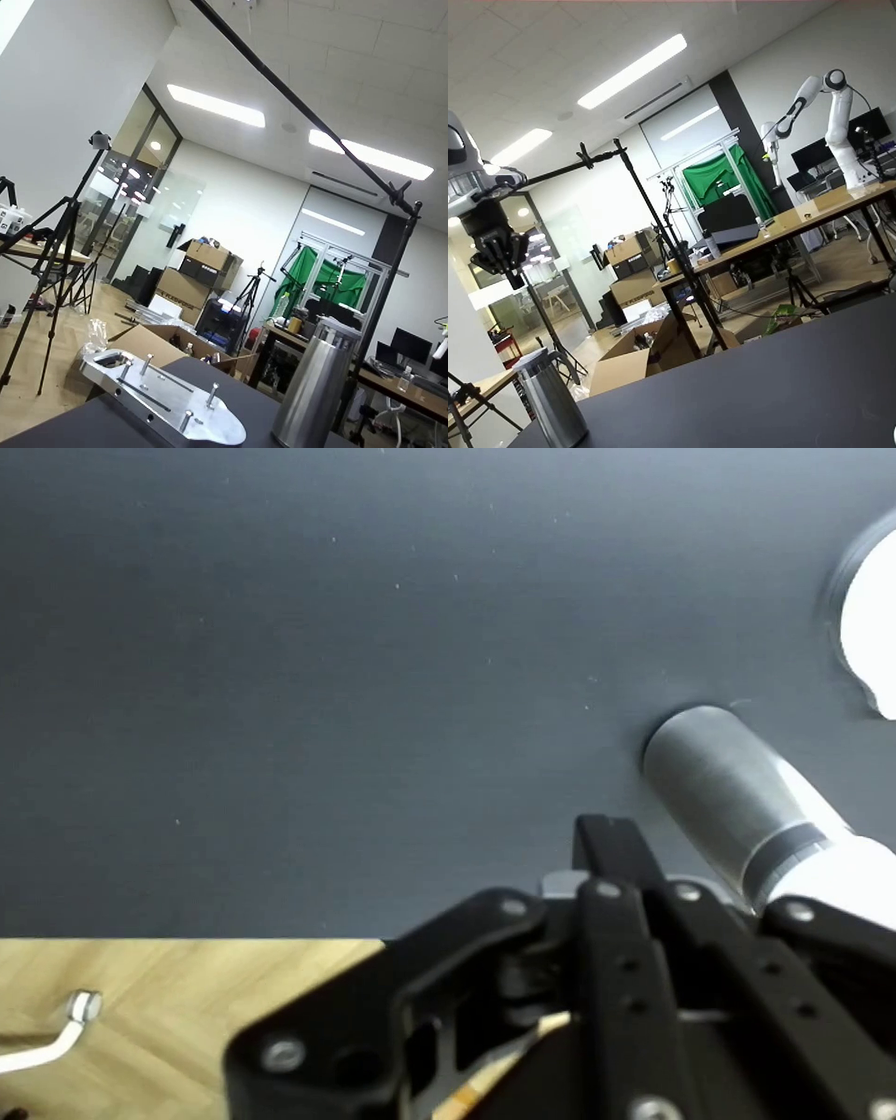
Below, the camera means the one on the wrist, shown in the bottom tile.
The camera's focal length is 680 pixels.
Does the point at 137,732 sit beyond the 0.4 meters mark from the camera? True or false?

True

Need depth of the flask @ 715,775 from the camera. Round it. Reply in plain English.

From the lens, the flask @ 715,775 is about 0.48 meters away.

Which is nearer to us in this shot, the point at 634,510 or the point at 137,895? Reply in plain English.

Of the two, the point at 634,510 and the point at 137,895, the one nearest the camera is the point at 634,510.

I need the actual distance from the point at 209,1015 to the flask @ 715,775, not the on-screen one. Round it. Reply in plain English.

The actual distance between the point at 209,1015 and the flask @ 715,775 is close to 1.53 meters.

